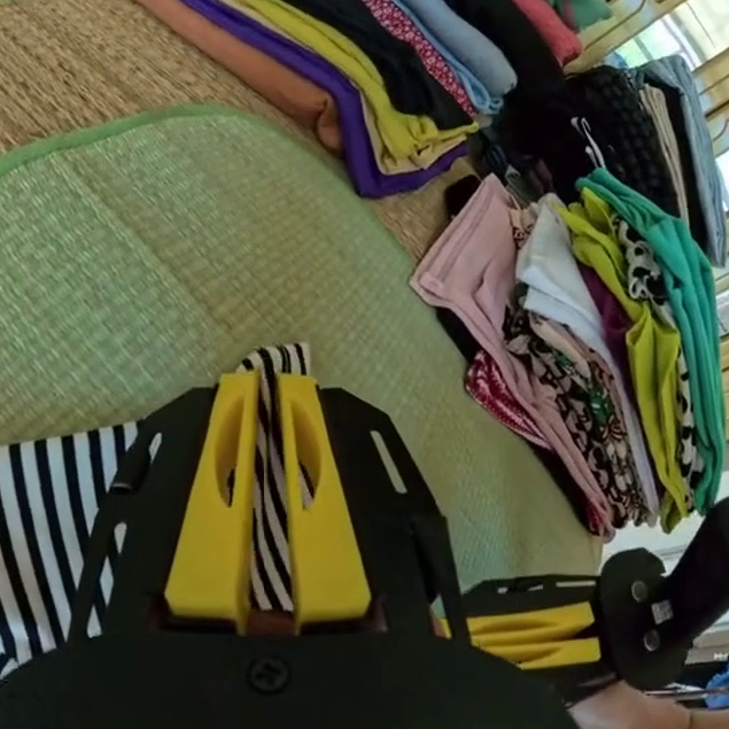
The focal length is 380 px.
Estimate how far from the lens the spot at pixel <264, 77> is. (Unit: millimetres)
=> about 295 millimetres
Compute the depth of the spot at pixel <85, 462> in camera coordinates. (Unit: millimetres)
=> about 123 millimetres
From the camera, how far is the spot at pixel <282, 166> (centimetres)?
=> about 29.1 centimetres
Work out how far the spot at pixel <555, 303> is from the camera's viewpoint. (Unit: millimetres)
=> about 332 millimetres
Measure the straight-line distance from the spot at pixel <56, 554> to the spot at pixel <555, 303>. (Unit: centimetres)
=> about 39.6 centimetres
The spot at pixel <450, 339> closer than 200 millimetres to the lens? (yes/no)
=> no
